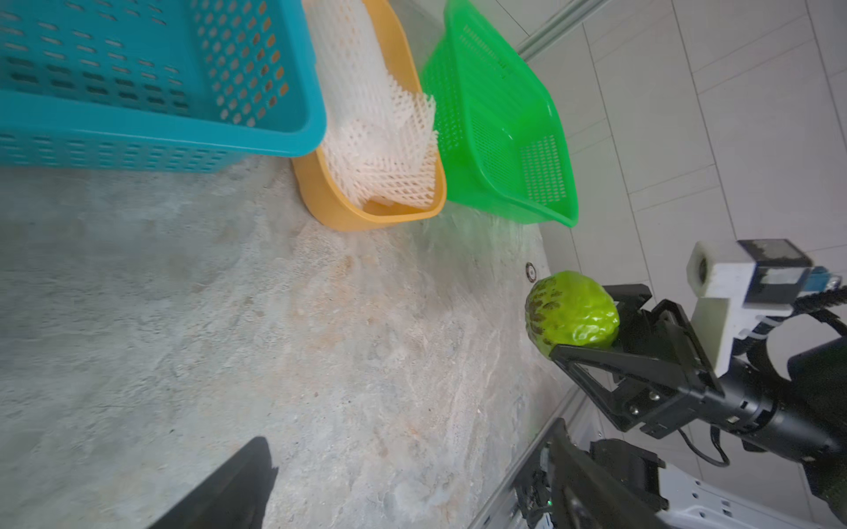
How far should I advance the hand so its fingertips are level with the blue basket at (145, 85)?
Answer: 18.6 cm.
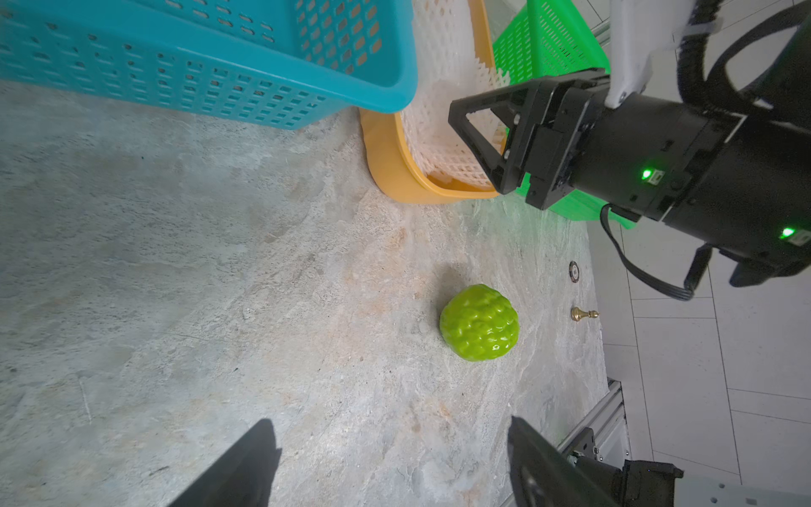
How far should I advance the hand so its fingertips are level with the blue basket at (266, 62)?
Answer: 8.3 cm.
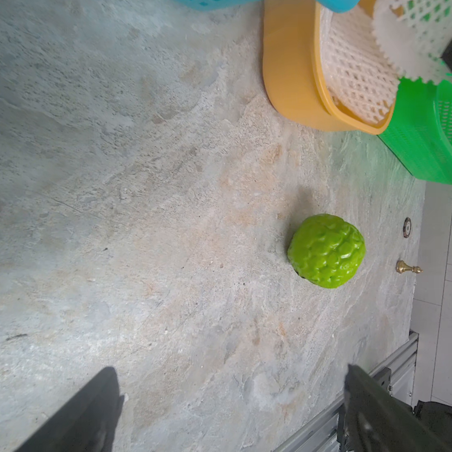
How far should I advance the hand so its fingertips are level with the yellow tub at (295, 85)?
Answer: 18.1 cm.
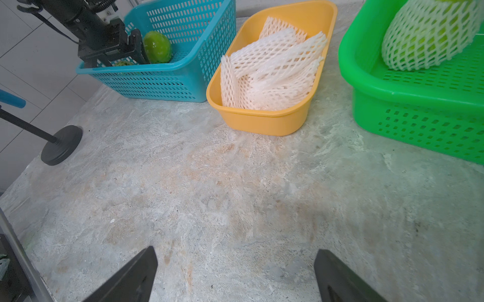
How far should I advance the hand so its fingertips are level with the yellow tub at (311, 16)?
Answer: 32.8 cm.
